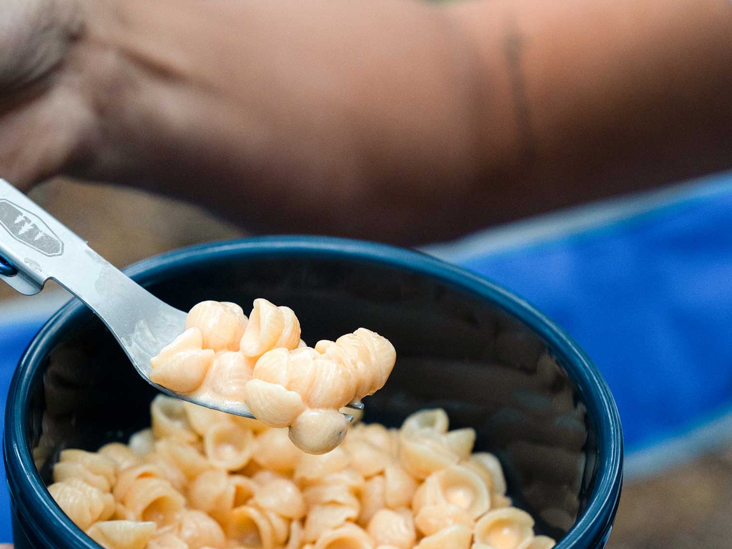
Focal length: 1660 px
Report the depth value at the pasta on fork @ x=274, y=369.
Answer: 39.8 centimetres
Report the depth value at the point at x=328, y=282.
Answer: 45.4 centimetres
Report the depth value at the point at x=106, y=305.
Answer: 41.1 centimetres
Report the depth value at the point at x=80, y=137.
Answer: 55.6 centimetres
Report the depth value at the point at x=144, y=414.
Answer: 47.6 centimetres
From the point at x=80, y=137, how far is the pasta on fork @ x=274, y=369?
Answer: 18.8 centimetres
